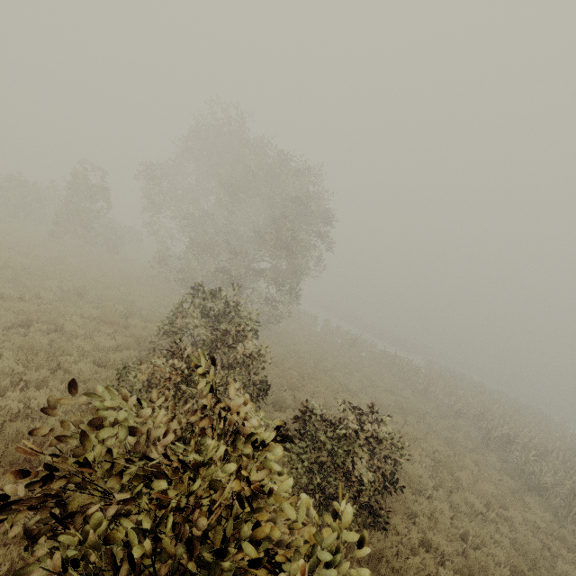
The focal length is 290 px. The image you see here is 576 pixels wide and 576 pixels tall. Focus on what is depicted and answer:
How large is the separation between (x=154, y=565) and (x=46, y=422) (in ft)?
17.5

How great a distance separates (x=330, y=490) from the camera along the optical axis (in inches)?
235

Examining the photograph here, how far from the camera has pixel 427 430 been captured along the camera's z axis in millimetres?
14289

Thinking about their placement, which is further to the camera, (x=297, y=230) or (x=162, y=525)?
(x=297, y=230)

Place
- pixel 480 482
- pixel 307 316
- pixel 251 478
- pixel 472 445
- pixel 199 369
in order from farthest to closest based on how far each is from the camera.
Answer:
1. pixel 307 316
2. pixel 472 445
3. pixel 480 482
4. pixel 251 478
5. pixel 199 369

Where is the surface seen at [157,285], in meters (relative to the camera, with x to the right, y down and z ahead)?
(-9.48, -0.16, 20.86)

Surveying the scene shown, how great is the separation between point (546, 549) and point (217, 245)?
68.2 feet

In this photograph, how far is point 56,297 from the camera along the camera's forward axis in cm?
1161

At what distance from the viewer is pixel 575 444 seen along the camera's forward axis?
74.3 ft

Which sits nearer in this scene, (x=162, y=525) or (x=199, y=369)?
(x=162, y=525)

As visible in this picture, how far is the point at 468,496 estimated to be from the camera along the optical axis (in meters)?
9.23

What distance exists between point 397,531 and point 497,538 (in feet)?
12.0

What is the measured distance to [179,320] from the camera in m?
7.82

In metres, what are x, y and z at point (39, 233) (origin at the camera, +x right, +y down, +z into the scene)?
(-17.86, -3.91, 20.67)

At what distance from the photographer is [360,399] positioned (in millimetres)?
14969

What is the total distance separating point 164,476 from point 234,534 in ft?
2.45

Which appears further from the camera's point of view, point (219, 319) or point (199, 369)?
point (219, 319)

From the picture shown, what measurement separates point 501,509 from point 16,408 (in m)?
14.2

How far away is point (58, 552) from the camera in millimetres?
2395

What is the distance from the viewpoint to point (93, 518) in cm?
194

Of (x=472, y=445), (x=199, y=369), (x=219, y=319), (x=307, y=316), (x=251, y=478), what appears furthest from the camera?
(x=307, y=316)

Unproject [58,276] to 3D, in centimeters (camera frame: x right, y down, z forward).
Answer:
(-1087, -53, 1367)

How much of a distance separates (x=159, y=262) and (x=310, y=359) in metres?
13.7
